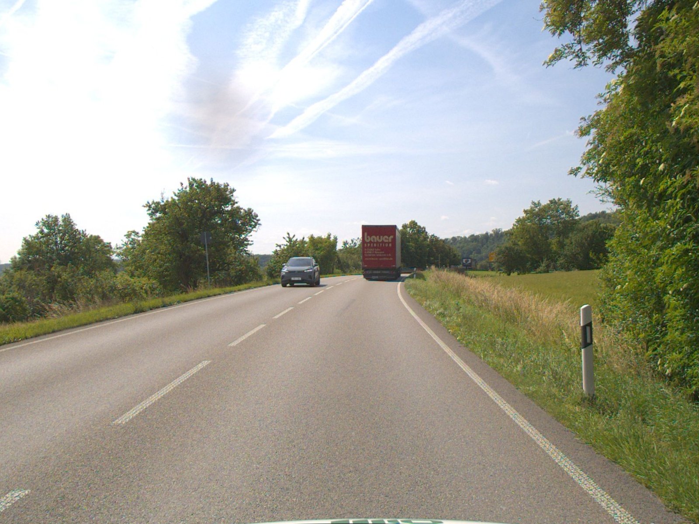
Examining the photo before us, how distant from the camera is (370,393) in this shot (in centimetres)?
799

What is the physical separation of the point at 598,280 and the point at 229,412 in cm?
1292

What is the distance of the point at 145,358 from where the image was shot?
34.8 ft

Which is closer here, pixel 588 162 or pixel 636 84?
pixel 636 84

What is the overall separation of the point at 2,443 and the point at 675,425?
5671mm

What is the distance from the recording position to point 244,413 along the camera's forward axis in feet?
22.7

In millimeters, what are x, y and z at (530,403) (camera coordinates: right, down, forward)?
(1945, 1450, 7610)

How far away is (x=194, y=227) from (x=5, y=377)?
136 feet

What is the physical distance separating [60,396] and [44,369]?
6.79 feet

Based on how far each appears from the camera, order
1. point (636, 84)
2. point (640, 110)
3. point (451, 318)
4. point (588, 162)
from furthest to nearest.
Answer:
point (451, 318) → point (588, 162) → point (640, 110) → point (636, 84)

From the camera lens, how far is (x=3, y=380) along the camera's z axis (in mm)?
8718

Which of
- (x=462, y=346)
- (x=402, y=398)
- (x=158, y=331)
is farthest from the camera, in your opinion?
(x=158, y=331)

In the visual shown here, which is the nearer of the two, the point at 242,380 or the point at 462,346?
the point at 242,380

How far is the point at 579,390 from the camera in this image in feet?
26.3

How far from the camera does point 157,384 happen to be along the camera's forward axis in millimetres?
8417

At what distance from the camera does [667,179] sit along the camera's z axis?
7.91 m

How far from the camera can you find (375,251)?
51.4m

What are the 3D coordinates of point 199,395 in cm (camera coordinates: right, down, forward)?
(-166, 141, 780)

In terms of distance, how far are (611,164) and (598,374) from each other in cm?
292

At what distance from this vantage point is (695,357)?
26.1 ft

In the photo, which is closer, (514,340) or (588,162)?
(588,162)

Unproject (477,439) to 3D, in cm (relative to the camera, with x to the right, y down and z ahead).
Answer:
(109, 145, 605)

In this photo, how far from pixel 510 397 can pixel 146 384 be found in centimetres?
426
